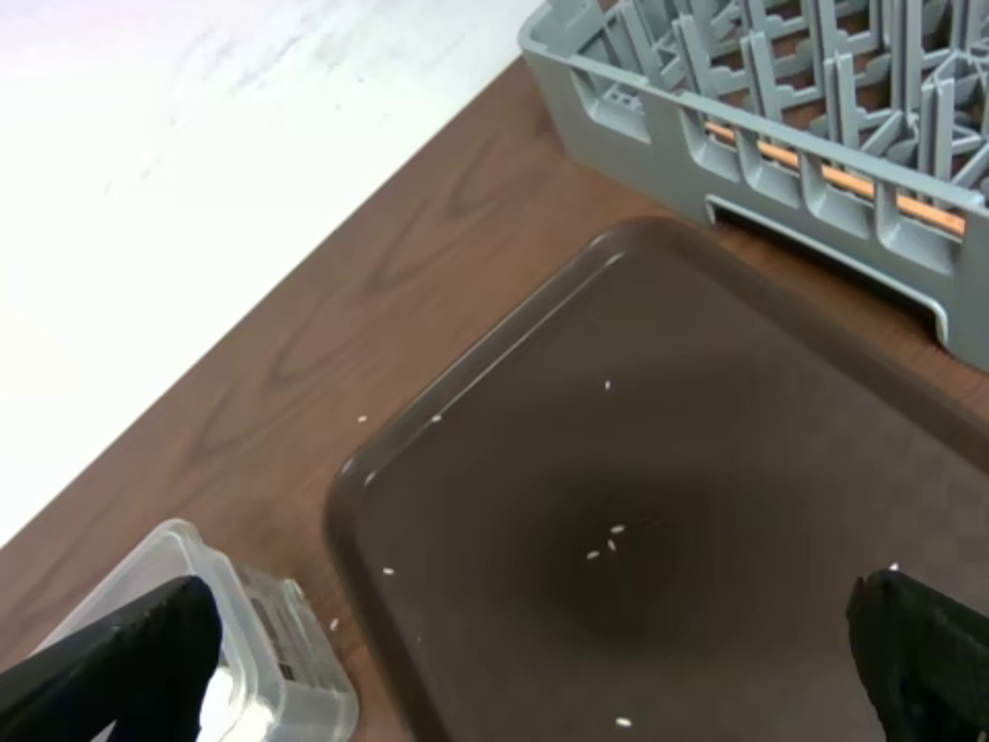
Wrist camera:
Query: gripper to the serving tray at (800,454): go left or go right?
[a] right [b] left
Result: a
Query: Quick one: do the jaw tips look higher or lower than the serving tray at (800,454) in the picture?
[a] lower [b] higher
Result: a
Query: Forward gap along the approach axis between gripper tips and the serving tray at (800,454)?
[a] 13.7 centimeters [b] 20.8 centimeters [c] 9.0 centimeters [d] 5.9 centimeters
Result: b
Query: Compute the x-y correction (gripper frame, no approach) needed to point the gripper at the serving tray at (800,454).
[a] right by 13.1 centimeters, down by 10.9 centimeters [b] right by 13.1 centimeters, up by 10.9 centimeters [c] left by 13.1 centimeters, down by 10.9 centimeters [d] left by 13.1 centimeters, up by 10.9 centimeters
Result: a
